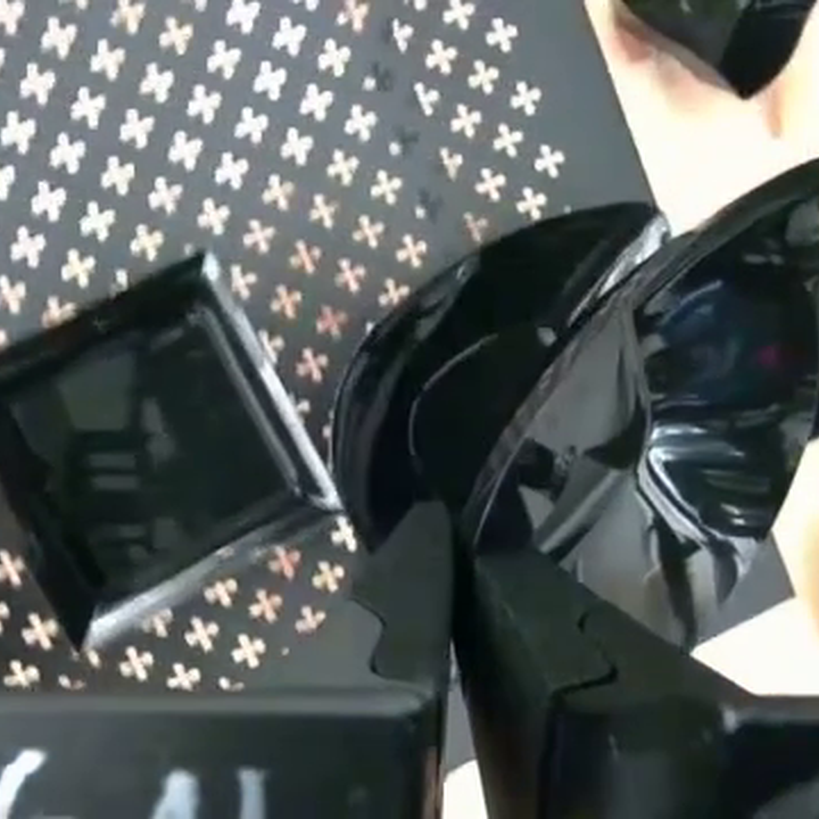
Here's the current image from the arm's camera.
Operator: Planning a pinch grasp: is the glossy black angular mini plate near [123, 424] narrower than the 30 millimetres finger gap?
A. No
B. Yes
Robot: A. No
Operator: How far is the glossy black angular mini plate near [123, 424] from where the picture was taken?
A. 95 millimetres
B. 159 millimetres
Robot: B. 159 millimetres
